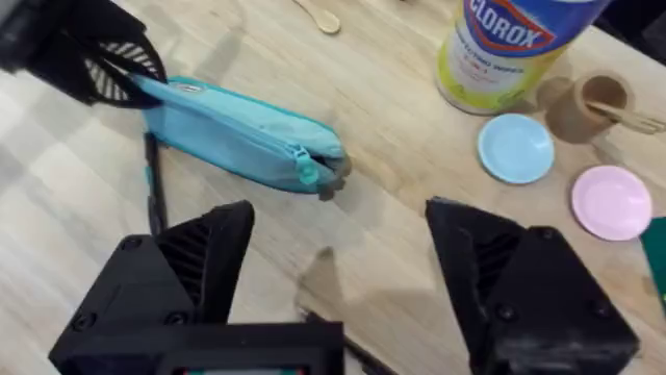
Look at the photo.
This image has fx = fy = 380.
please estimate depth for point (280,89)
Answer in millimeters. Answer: 453 mm
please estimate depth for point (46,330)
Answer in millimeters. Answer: 393 mm
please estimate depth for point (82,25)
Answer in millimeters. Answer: 312 mm
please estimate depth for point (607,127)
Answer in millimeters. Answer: 382 mm
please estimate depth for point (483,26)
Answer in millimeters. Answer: 312 mm
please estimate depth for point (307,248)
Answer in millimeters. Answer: 405 mm
